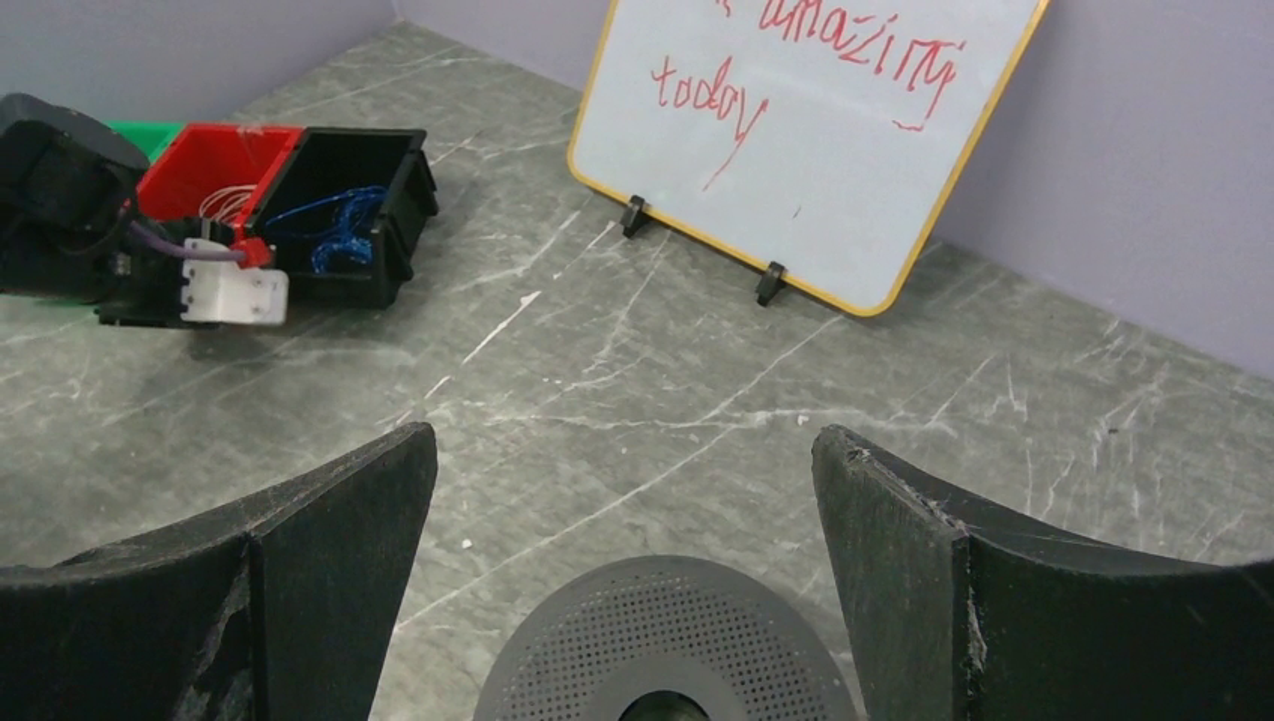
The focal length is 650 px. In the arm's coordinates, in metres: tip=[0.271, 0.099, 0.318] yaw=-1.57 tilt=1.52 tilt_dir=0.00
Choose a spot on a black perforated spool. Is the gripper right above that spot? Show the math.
Black perforated spool: at (661, 624)
Spot straight below the gripper: (649, 674)
Error right in the picture ≈ 0.007 m
Error up in the picture ≈ 0.025 m
Picture right, in the arm's axes = (cos(yaw), sin(yaw)) = (cos(-1.57), sin(-1.57)) = (0.001, -1.000)
Picture up, in the arm's axes = (-sin(yaw), cos(yaw)) = (1.000, 0.001)
Move = error right × picture right + error up × picture up = 0.007 × (0.001, -1.000) + 0.025 × (1.000, 0.001) = (0.025, -0.007) m
New position = tip + move = (0.271, 0.099) + (0.025, -0.007) = (0.296, 0.092) m
Distance to move = √(0.025² + (-0.007)²) = 0.026 m
Lined up (within 0.02 m)? 0.026 ≥ 0.02, so no
